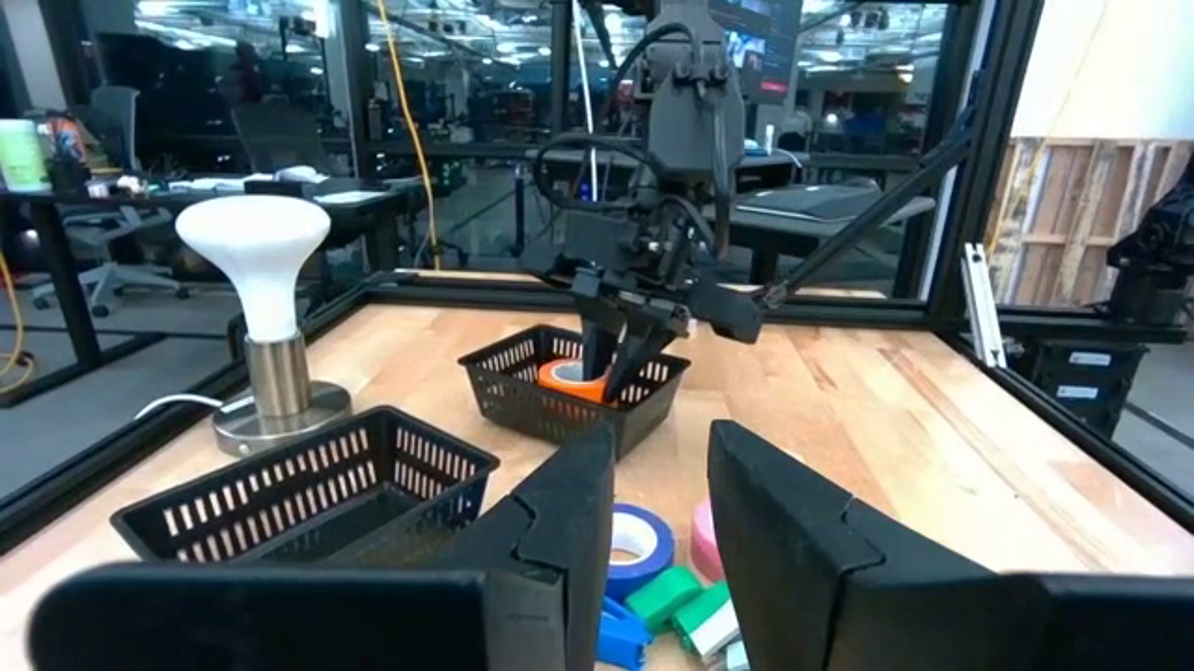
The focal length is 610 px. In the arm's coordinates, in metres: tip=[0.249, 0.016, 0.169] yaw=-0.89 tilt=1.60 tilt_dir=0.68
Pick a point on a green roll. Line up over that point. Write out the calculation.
Green roll: pixel (674, 588)
Spot straight below the gripper: below the picture
Offset right in the picture ≈ 0.033 m
Offset up in the picture ≈ 0.149 m
Picture right, in the arm's axes = (cos(yaw), sin(yaw)) = (cos(-0.89), sin(-0.89)) = (0.629, -0.777)
Picture up, in the arm's axes = (-sin(yaw), cos(yaw)) = (0.777, 0.629)
Move = offset right × picture right + offset up × picture up = 0.033 × (0.629, -0.777) + 0.149 × (0.777, 0.629) = (0.137, 0.068) m
Goal = tip + move = (0.249, 0.016) + (0.137, 0.068) = (0.386, 0.084) m
Distance to move = √(0.137² + 0.068²) = 0.153 m
Lined up before the move (within 0.02 m)? 0.153 ≥ 0.02, so no
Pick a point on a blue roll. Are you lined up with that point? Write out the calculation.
Blue roll: pixel (644, 539)
Spot straight below the gripper: below the picture
Offset right in the picture ≈ 0.022 m
Offset up in the picture ≈ 0.194 m
Picture right, in the arm's axes = (cos(yaw), sin(yaw)) = (cos(-0.89), sin(-0.89)) = (0.629, -0.777)
Picture up, in the arm's axes = (-sin(yaw), cos(yaw)) = (0.777, 0.629)
Move = offset right × picture right + offset up × picture up = 0.022 × (0.629, -0.777) + 0.194 × (0.777, 0.629) = (0.165, 0.105) m
Goal = tip + move = (0.249, 0.016) + (0.165, 0.105) = (0.414, 0.121) m
Distance to move = √(0.165² + 0.105²) = 0.196 m
Lined up (within 0.02 m)? 0.196 ≥ 0.02, so no
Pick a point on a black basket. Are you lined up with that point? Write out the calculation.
Black basket: pixel (355, 496)
Spot straight below the gripper: below the picture
Offset right in the picture ≈ -0.161 m
Offset up in the picture ≈ 0.238 m
Picture right, in the arm's axes = (cos(yaw), sin(yaw)) = (cos(-0.89), sin(-0.89)) = (0.629, -0.777)
Picture up, in the arm's axes = (-sin(yaw), cos(yaw)) = (0.777, 0.629)
Move = offset right × picture right + offset up × picture up = -0.161 × (0.629, -0.777) + 0.238 × (0.777, 0.629) = (0.084, 0.275) m
Goal = tip + move = (0.249, 0.016) + (0.084, 0.275) = (0.333, 0.291) m
Distance to move = √(0.084² + 0.275²) = 0.288 m
Lined up (within 0.02 m)? 0.288 ≥ 0.02, so no
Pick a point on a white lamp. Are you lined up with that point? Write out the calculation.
White lamp: pixel (254, 233)
Spot straight below the gripper: below the picture
Offset right in the picture ≈ -0.241 m
Offset up in the picture ≈ 0.300 m
Picture right, in the arm's axes = (cos(yaw), sin(yaw)) = (cos(-0.89), sin(-0.89)) = (0.629, -0.777)
Picture up, in the arm's axes = (-sin(yaw), cos(yaw)) = (0.777, 0.629)
Move = offset right × picture right + offset up × picture up = -0.241 × (0.629, -0.777) + 0.300 × (0.777, 0.629) = (0.082, 0.376) m
Goal = tip + move = (0.249, 0.016) + (0.082, 0.376) = (0.331, 0.392) m
Distance to move = √(0.082² + 0.376²) = 0.385 m
Lined up (within 0.02 m)? 0.385 ≥ 0.02, so no
